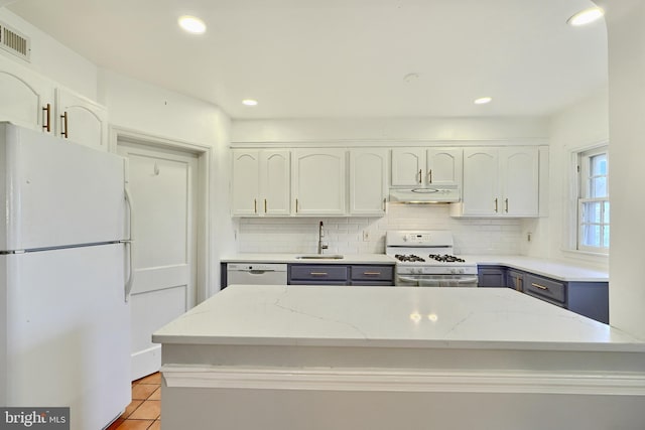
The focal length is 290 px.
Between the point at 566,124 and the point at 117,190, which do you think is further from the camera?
the point at 566,124

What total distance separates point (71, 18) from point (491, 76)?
280 centimetres

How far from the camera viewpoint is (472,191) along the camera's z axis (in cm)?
318

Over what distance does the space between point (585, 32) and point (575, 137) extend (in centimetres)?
143

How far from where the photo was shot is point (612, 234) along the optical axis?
3.35ft

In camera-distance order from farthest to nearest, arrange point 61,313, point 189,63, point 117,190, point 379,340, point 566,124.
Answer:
point 566,124 → point 189,63 → point 117,190 → point 61,313 → point 379,340

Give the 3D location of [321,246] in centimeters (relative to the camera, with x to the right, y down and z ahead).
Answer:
(-1, 37, 343)

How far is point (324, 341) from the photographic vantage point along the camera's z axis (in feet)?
2.94

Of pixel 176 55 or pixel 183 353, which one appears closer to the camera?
pixel 183 353

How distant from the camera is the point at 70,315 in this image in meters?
1.46

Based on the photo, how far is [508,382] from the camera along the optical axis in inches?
35.7

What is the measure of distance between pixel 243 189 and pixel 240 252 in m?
0.78

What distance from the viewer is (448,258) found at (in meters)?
3.06

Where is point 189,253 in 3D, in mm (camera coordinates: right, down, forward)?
(-1252, 362, 2752)

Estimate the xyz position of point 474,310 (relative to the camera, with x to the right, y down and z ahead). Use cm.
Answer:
(60, 38, 115)

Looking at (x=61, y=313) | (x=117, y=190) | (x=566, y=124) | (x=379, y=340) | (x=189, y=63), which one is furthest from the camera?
(x=566, y=124)

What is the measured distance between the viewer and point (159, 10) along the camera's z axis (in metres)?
1.58

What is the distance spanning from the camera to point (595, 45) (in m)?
1.85

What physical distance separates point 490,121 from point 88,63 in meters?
3.69

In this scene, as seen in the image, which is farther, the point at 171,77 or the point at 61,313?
the point at 171,77

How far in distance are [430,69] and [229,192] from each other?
2.29 metres

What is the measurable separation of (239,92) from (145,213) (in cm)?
132

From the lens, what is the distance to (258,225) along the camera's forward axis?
3525 millimetres
